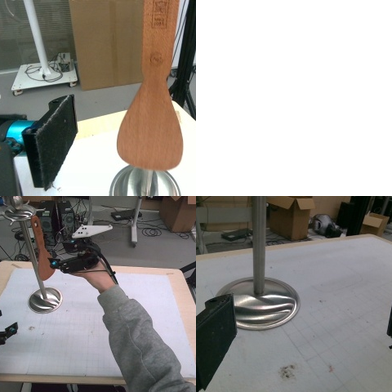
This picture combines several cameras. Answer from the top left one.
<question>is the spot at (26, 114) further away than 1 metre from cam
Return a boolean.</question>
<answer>true</answer>
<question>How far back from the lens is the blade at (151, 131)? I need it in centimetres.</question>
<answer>roughly 18.0 centimetres</answer>
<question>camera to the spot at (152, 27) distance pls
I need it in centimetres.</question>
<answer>roughly 14.1 centimetres</answer>
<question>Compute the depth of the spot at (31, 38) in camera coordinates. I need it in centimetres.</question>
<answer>roughly 234.3 centimetres</answer>
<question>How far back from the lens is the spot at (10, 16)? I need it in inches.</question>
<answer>roughly 85.9 inches</answer>
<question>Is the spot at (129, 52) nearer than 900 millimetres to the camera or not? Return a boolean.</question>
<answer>false</answer>
